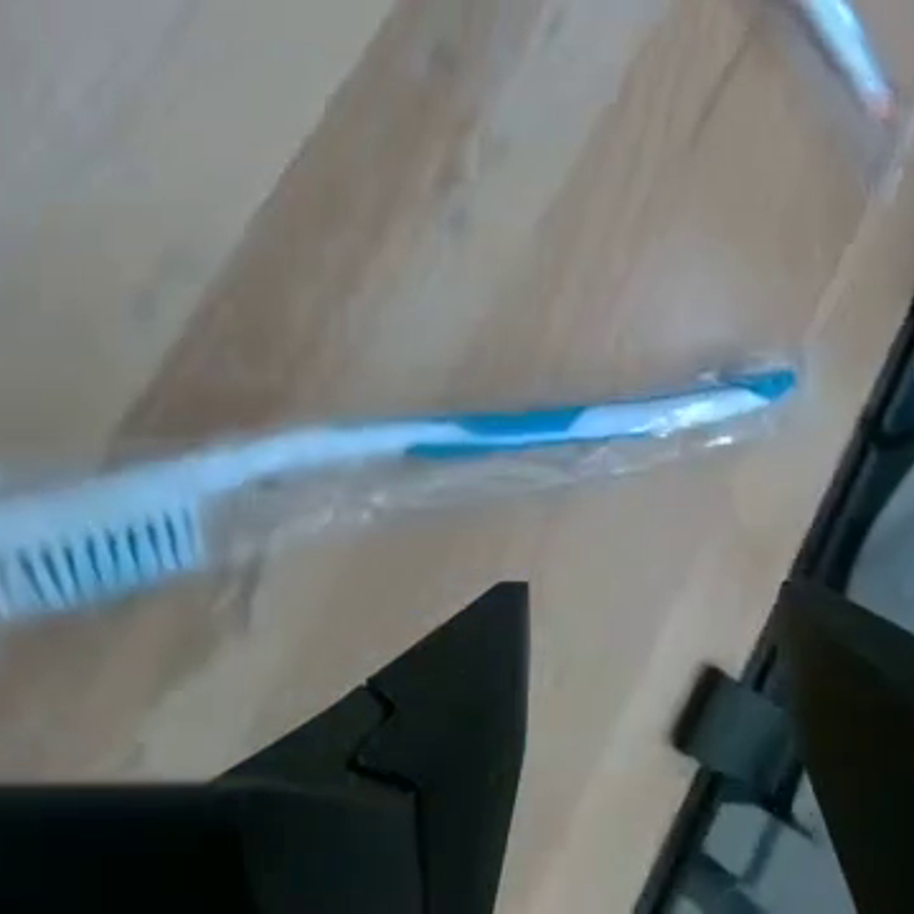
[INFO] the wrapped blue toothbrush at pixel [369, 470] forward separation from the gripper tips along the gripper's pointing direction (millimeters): 49
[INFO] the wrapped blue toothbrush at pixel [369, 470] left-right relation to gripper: left
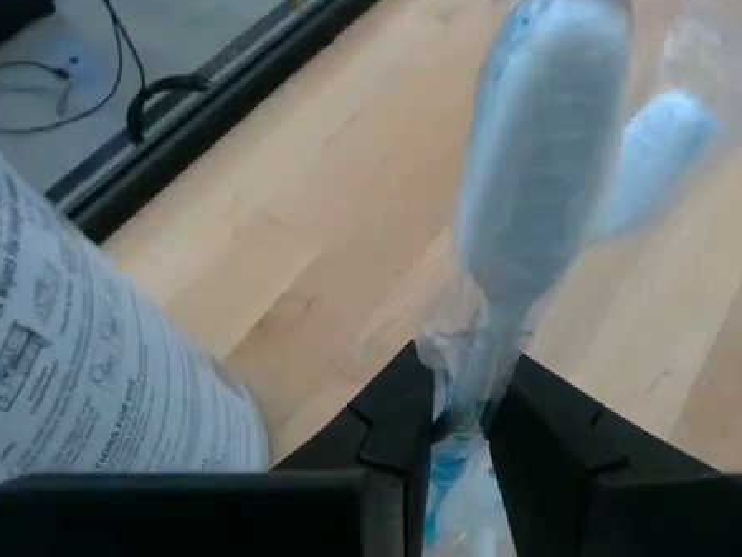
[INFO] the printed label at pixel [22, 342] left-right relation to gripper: left
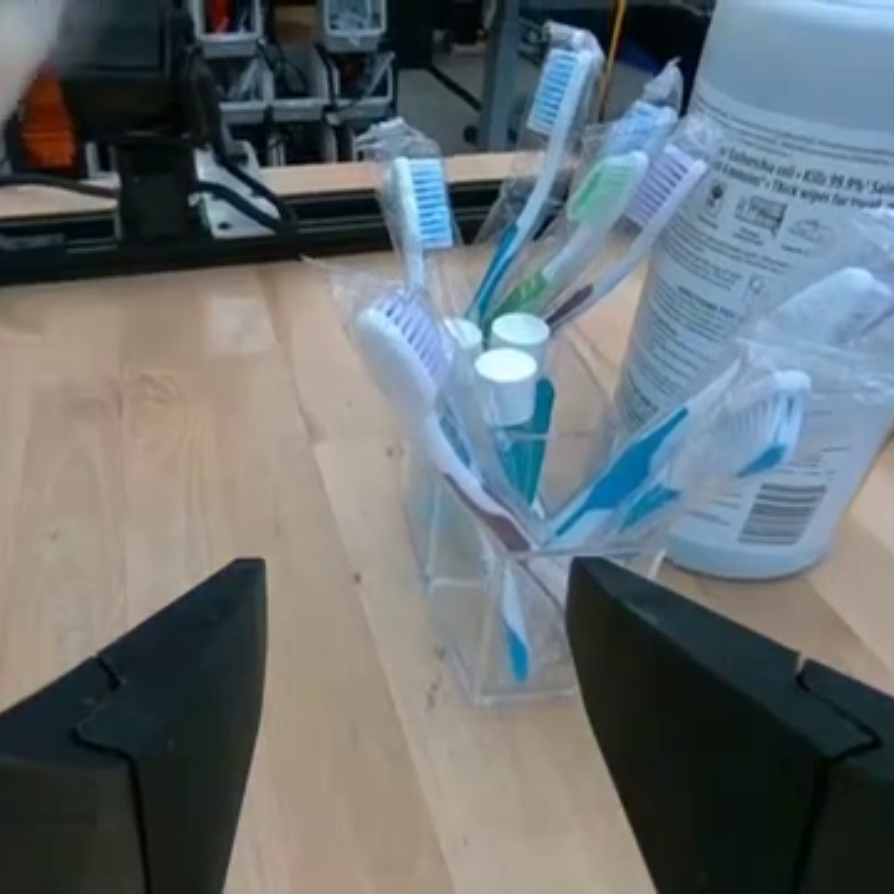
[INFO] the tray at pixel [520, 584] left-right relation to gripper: right
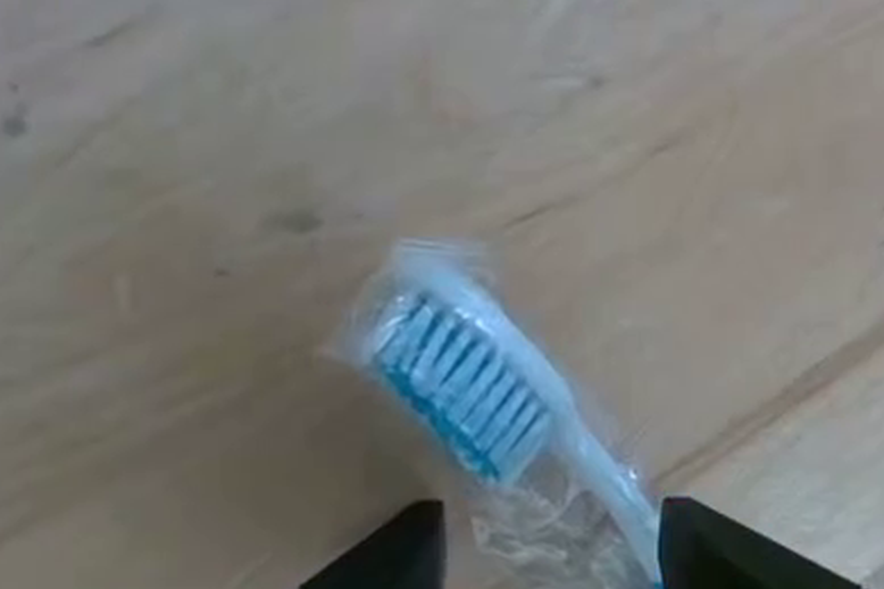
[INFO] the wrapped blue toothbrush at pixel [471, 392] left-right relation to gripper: left
